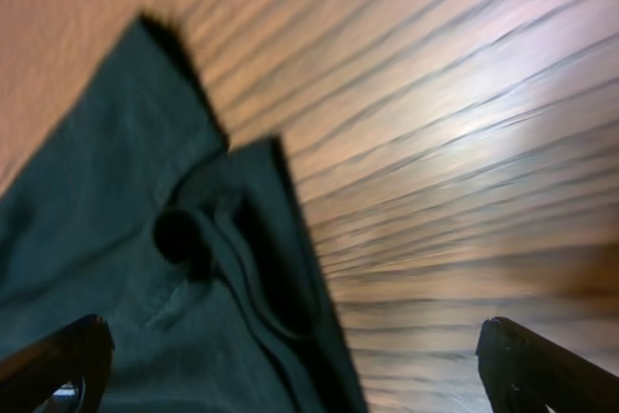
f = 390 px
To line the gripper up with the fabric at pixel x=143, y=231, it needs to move 7.7 cm left.
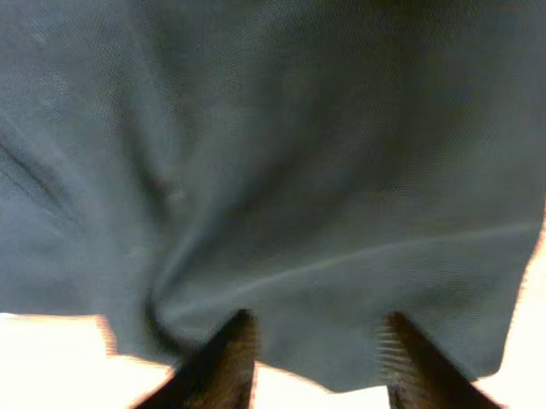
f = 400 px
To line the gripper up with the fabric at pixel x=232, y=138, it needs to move 3.2 cm left.
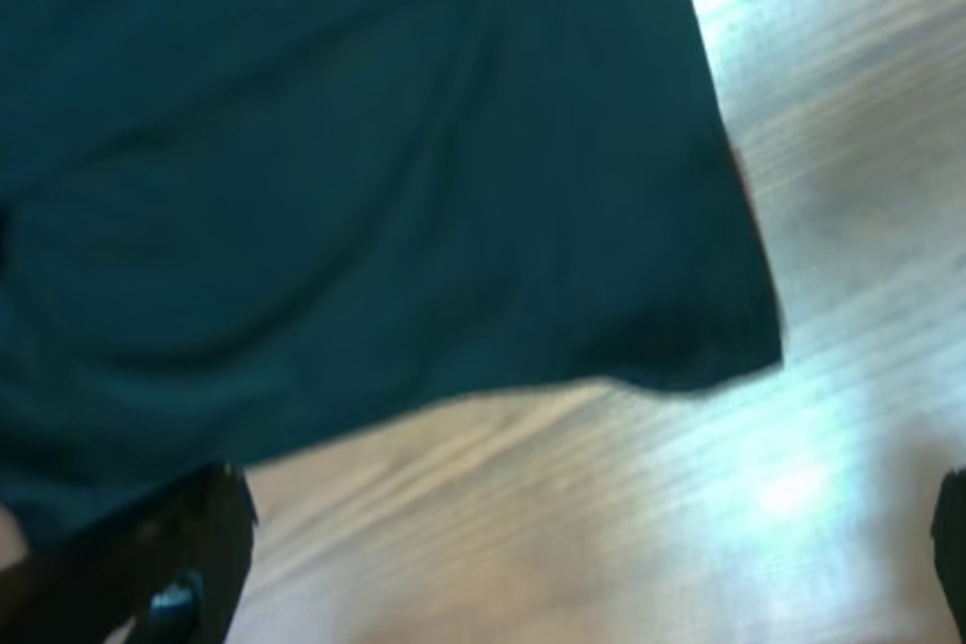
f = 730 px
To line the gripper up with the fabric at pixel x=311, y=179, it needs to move 14.5 cm left.
